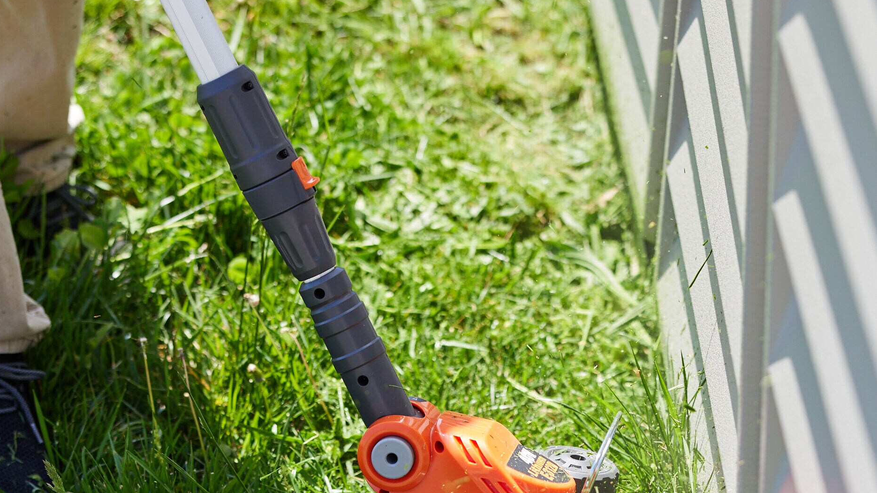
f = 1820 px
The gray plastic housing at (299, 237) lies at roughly 121 cm from the camera.
